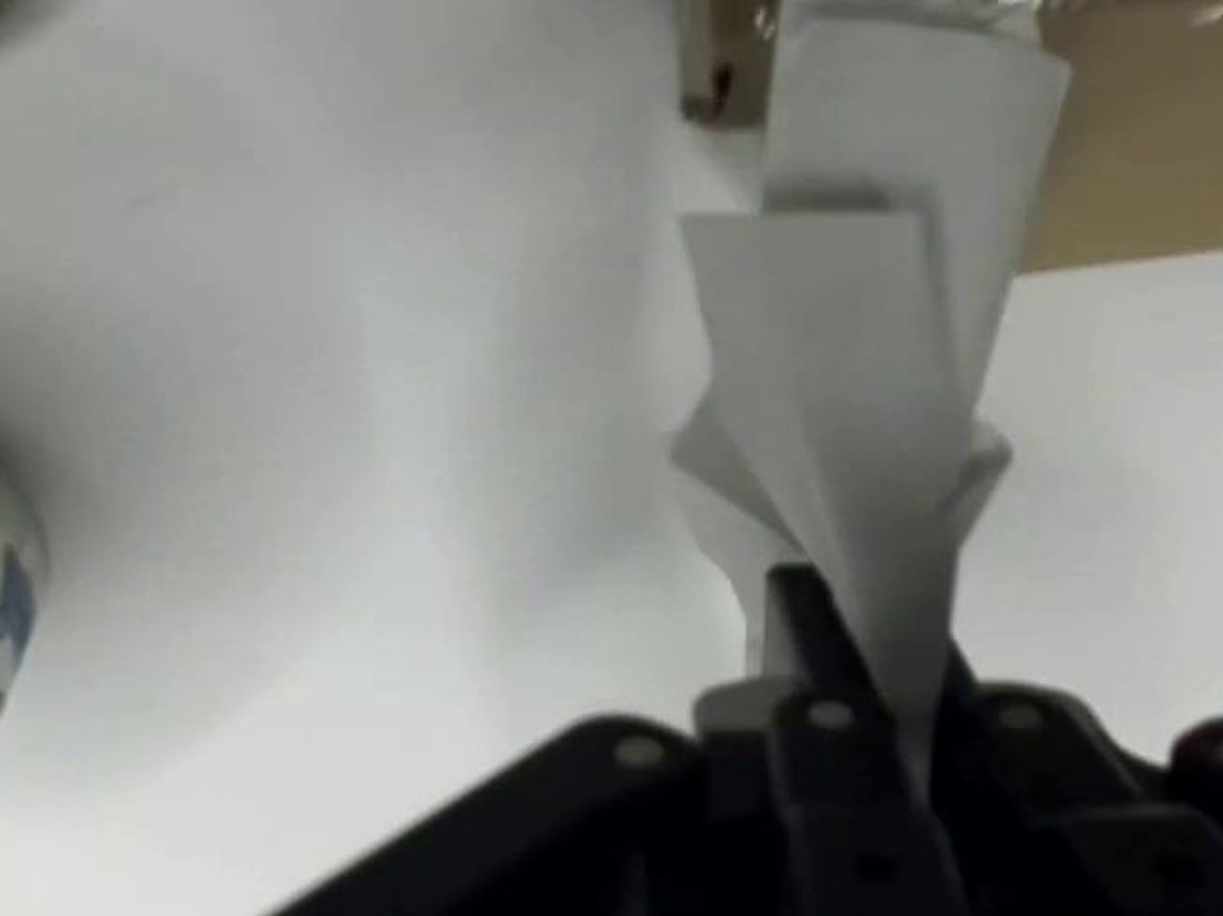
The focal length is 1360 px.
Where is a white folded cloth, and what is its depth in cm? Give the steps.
Pixel: (850, 359)
Edge pixels: (699, 305), (991, 352)
Size in pixels = sqrt((991 - 699)**2 + (352 - 305)**2) = 296 px
True size ~ 3.5 cm
Distance from the camera = focal length * true size / size in pixels = 1360 * 3.5 / 296 = 16.1 cm
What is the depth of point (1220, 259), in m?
0.267
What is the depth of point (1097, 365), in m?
0.271
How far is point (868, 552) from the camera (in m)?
0.151
